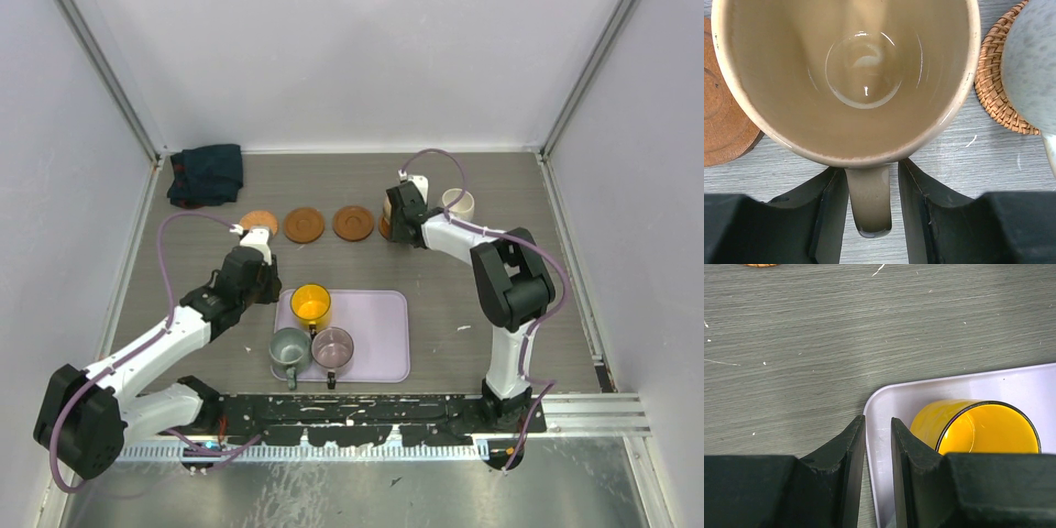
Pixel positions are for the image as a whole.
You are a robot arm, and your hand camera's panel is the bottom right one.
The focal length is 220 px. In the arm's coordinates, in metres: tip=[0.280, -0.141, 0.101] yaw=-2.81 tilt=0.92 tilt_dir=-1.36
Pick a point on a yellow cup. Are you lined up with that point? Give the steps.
Yellow cup: at (979, 426)
Going straight down, the gripper lands at: (865, 414)
Offset right in the picture ≈ 0.119 m
Offset up in the picture ≈ -0.011 m
Picture right, in the arm's axes = (cos(yaw), sin(yaw)) = (cos(-2.81), sin(-2.81)) = (-0.946, -0.326)
Picture up, in the arm's axes = (-sin(yaw), cos(yaw)) = (0.326, -0.946)
Move = offset right · picture right + offset up · picture up = 0.119 · (-0.946, -0.326) + (-0.011) · (0.326, -0.946) = (-0.116, -0.028) m
Goal = tip + move = (0.280, -0.141) + (-0.116, -0.028) = (0.164, -0.169) m
Length of the move = √((-0.116)² + (-0.028)²) = 0.119 m
Lined up (within 0.02 m)? 0.119 ≥ 0.02, so no
